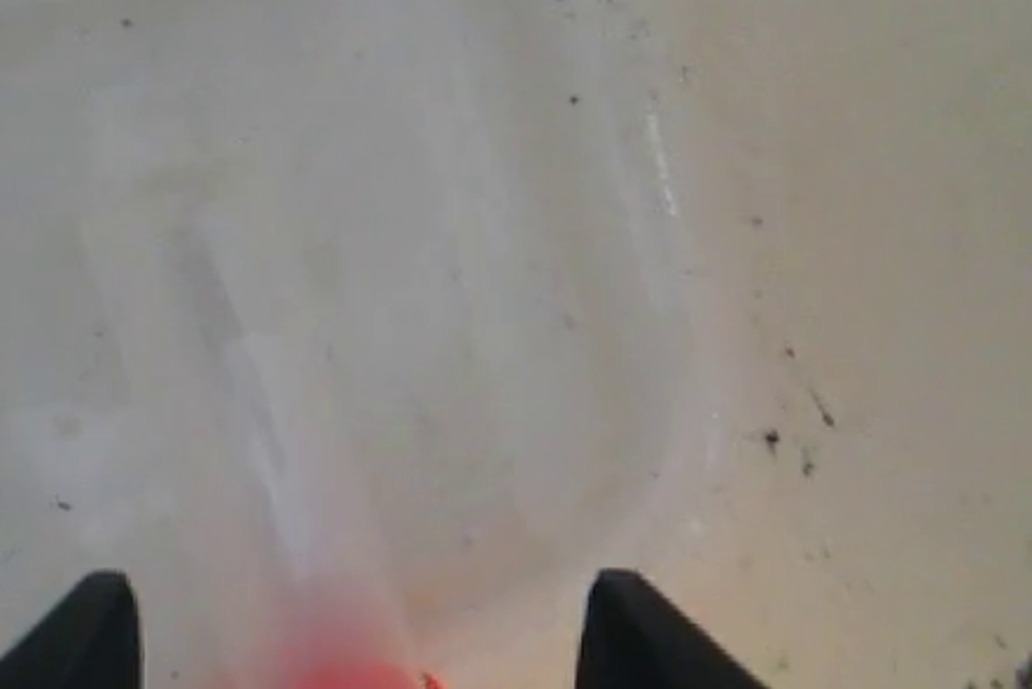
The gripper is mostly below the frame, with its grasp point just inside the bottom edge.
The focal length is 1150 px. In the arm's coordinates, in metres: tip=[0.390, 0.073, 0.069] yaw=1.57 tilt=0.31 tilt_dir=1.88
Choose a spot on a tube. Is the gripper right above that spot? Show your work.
Tube: pixel (325, 634)
Going straight down, the gripper lands at: (236, 442)
Offset right in the picture ~ 0.015 m
Offset up in the picture ~ -0.034 m
Picture right, in the arm's axes = (cos(yaw), sin(yaw)) = (cos(1.57), sin(1.57)) = (0.001, 1.000)
Picture up, in the arm's axes = (-sin(yaw), cos(yaw)) = (-1.000, 0.001)
Move = offset right * picture right + offset up * picture up = 0.015 * (0.001, 1.000) + (-0.034) * (-1.000, 0.001) = (0.034, 0.015) m
Goal = tip + move = (0.390, 0.073) + (0.034, 0.015) = (0.424, 0.088) m
Length of the move = sqrt(0.034**2 + 0.015**2) = 0.037 m
Lined up (within 0.02 m)? 0.037 >= 0.02, so no
